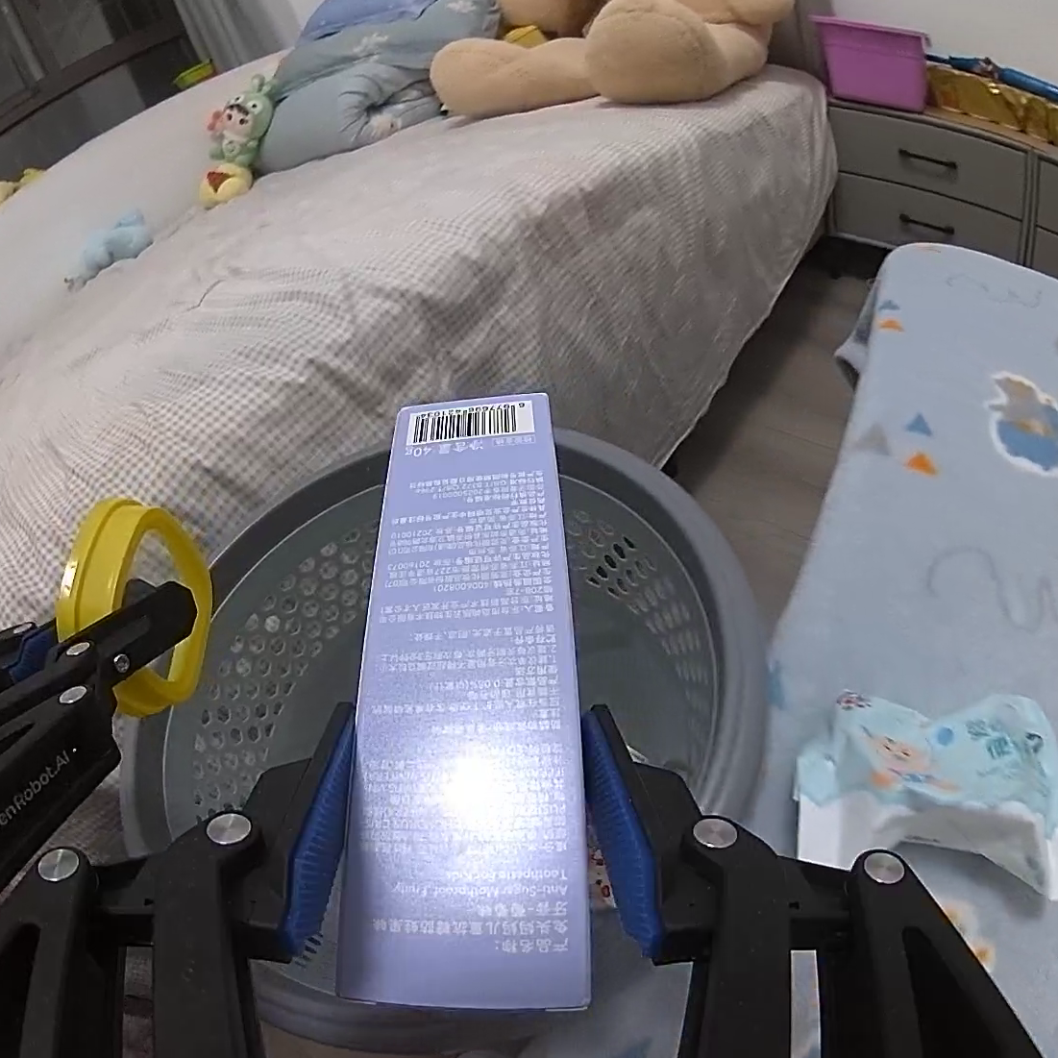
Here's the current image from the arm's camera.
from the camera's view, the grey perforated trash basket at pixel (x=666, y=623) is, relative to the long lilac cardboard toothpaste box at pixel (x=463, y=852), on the right.
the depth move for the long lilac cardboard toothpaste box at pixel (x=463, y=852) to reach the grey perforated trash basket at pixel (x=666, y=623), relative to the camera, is farther
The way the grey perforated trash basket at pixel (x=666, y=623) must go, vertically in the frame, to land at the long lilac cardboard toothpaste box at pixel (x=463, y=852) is down.
